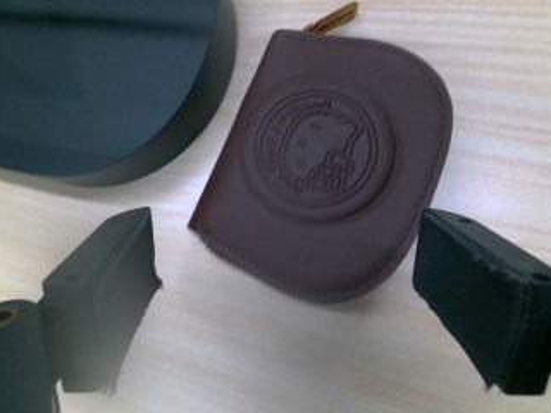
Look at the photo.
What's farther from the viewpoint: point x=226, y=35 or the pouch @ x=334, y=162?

point x=226, y=35

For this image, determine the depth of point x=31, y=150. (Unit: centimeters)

Maybe 20.3 cm.

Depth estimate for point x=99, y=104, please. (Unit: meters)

Point x=99, y=104 sits about 0.198 m away.

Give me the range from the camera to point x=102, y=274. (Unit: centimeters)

Estimated at 6.8 cm.

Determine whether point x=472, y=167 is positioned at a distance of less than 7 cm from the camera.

no

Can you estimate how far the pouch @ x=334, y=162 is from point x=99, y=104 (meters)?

approx 0.135 m

